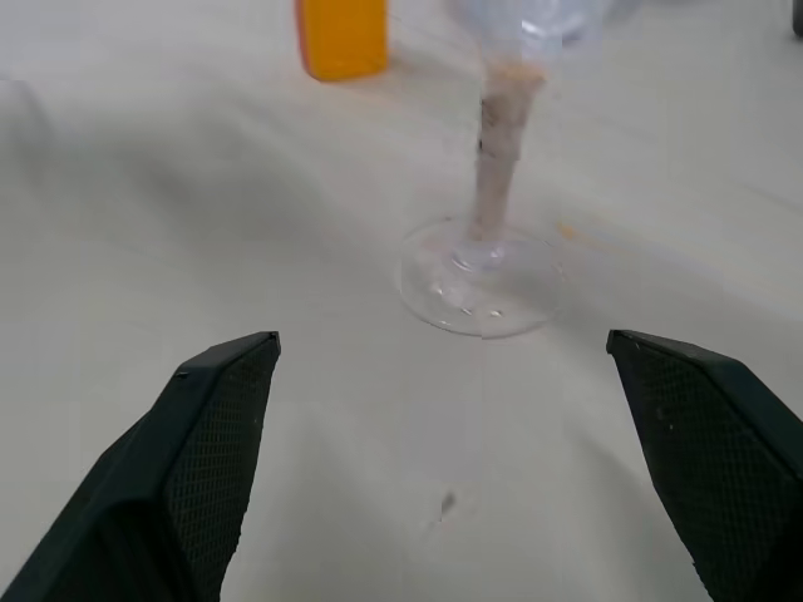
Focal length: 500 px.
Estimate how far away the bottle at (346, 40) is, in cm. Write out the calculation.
Physical size ~ 5.4 cm
Edges: (299, 40), (387, 40)
Size in the image = 387 - 299 = 88 px
Depth = focal length * physical size / size in the image = 500 * 5.4 / 88 = 30.7 cm
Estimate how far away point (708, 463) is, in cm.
7.1
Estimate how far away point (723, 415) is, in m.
0.07
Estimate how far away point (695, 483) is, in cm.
7.4
